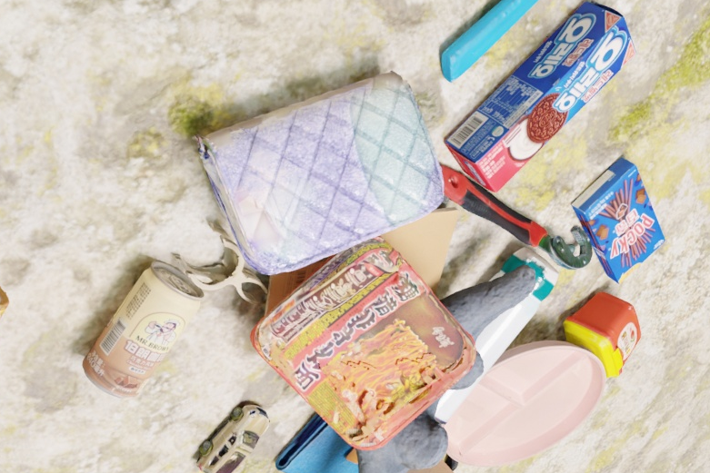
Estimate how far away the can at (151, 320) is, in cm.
74.4
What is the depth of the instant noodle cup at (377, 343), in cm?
82.4
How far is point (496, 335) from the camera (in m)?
0.939
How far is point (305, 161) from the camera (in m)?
0.691
